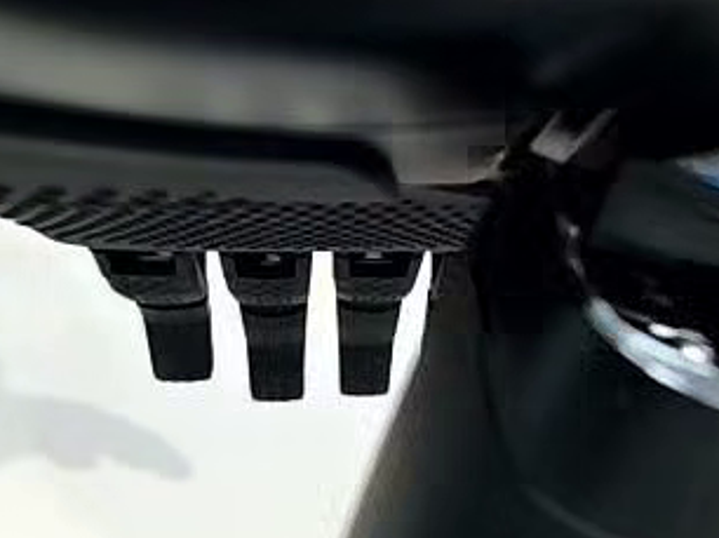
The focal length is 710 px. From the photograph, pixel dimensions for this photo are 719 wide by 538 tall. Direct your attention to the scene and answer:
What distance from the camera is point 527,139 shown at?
6.5 centimetres

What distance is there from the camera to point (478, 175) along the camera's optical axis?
0.226ft

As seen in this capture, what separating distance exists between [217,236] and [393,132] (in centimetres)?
3.3

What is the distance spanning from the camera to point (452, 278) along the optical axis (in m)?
0.07

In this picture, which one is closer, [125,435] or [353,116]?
[353,116]

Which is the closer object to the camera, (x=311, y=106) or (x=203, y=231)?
(x=311, y=106)

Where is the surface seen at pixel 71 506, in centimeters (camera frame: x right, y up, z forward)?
(-8.7, -7.2, 21.6)

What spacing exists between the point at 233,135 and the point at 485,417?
0.03 meters

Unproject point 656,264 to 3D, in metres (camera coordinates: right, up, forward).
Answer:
(0.027, 0.000, 0.063)

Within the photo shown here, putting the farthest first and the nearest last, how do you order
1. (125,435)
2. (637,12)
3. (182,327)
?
(125,435) > (182,327) > (637,12)

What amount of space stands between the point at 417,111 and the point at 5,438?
0.671 ft

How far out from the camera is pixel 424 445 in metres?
0.07

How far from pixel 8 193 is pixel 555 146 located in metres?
0.05

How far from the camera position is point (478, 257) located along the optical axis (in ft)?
0.22

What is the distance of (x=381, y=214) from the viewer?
78mm

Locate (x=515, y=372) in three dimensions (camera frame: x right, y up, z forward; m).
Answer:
(0.014, -0.009, 0.061)

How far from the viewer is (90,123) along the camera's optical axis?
6.0cm

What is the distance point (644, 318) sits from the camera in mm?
59

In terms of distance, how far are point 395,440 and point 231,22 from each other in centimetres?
4.6

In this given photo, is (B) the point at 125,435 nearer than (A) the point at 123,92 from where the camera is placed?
No

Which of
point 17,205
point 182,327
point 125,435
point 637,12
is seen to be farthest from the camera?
point 125,435

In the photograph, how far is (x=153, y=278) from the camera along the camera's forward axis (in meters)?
0.13
